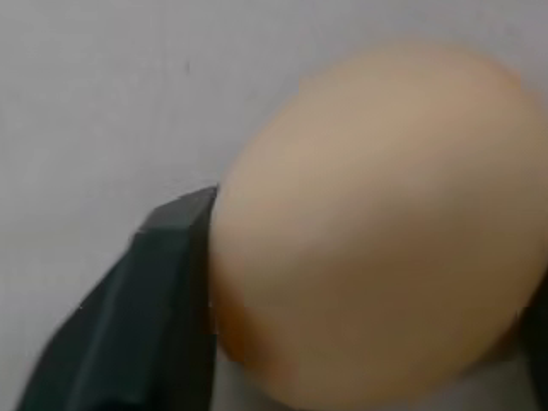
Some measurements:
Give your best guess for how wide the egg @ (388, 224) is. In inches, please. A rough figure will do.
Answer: 2 inches
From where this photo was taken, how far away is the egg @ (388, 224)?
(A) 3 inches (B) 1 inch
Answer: A
